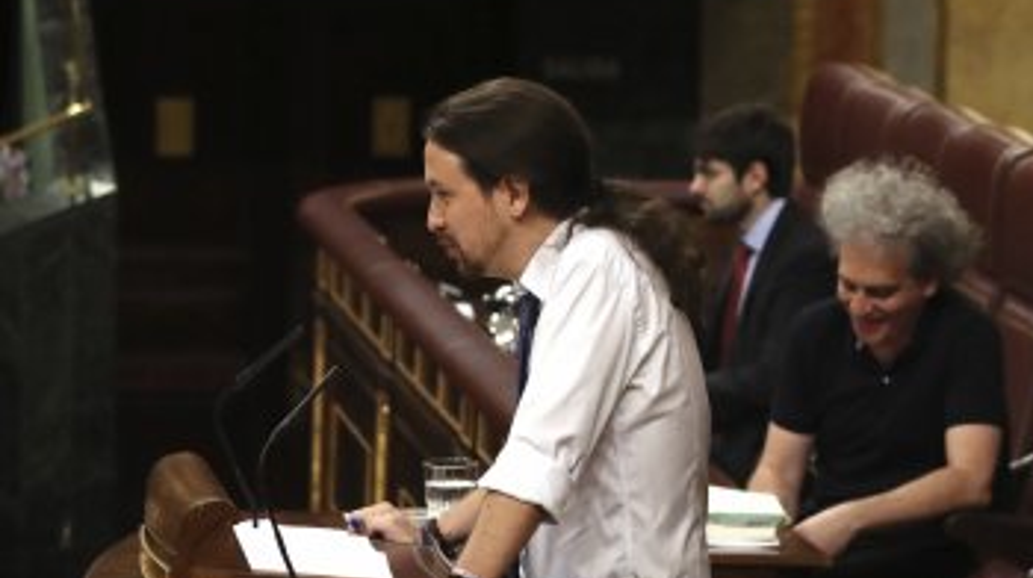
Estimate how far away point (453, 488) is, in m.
9.84
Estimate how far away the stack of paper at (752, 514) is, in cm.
1062.7
